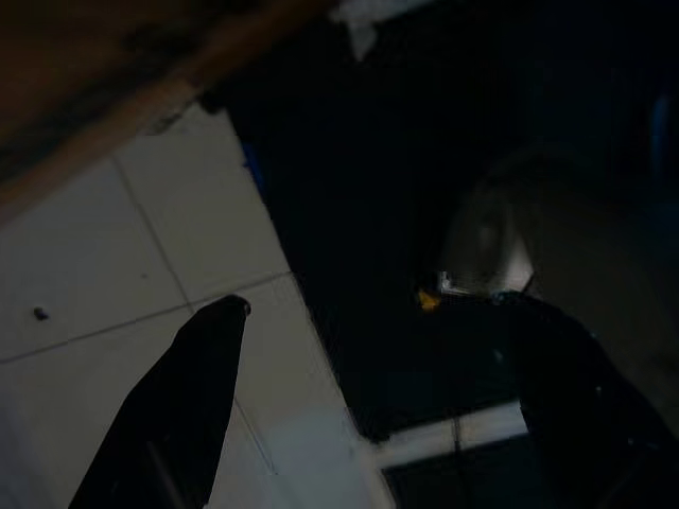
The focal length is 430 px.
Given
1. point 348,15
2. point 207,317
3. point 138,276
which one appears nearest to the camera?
point 207,317

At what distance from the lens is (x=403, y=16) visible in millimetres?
525

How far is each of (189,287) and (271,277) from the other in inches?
6.48

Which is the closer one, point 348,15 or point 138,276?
point 348,15

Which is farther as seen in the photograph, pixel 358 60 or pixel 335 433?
pixel 335 433

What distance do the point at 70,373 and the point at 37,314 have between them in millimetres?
154

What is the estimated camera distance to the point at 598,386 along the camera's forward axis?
0.073 m

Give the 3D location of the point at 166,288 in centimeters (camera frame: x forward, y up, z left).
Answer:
(79.0, -6.4, 32.3)

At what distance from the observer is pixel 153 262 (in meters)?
0.775

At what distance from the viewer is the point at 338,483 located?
872mm

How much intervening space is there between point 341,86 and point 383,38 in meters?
0.080

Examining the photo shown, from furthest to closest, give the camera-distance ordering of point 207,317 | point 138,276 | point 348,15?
1. point 138,276
2. point 348,15
3. point 207,317

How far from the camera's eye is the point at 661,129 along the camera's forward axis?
1.647 ft

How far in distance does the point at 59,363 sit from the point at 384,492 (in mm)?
724

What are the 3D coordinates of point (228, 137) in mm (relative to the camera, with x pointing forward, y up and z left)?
(648, 177, 171)

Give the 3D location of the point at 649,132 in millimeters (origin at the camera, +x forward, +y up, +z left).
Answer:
(503, 145, -365)

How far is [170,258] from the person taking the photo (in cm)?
76.5

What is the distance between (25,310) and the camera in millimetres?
829

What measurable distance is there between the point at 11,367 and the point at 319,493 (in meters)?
0.716

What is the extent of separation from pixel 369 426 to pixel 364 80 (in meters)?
0.600

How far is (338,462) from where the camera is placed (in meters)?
0.852

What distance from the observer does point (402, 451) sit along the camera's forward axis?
815mm
